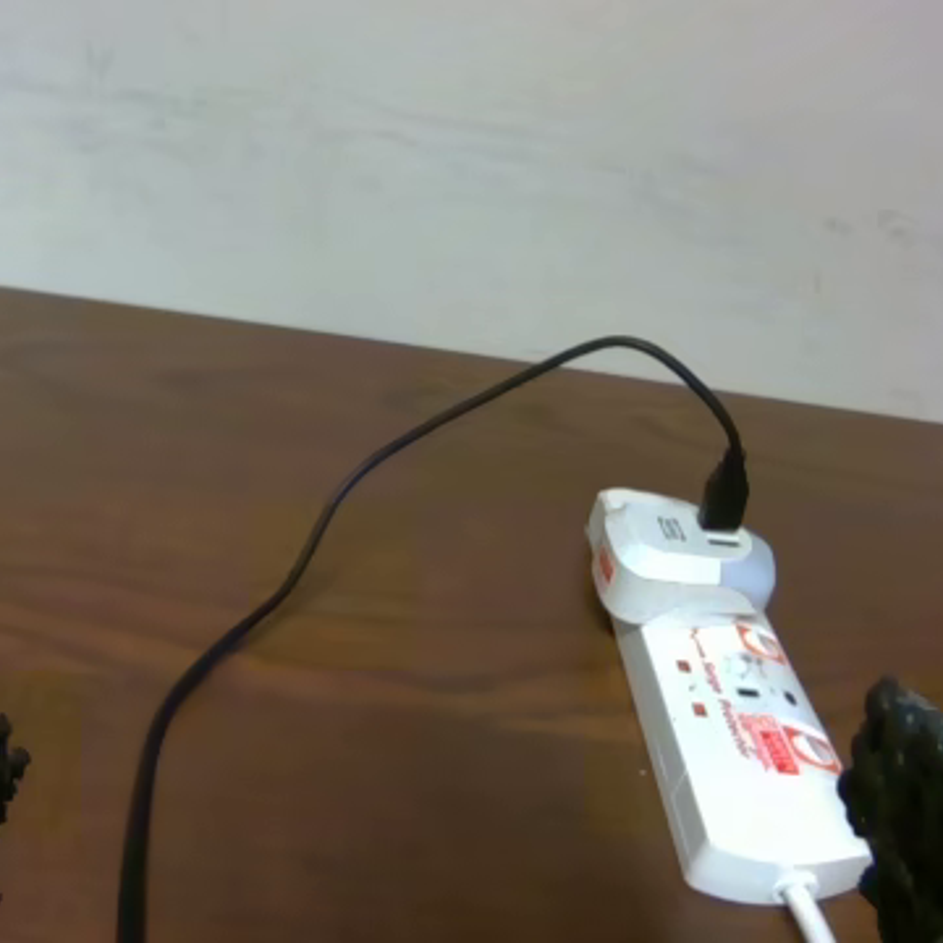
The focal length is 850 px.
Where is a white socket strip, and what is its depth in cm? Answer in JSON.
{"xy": [745, 763], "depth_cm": 28.3}
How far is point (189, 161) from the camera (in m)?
0.559
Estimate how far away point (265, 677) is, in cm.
32.8
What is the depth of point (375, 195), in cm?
56.8
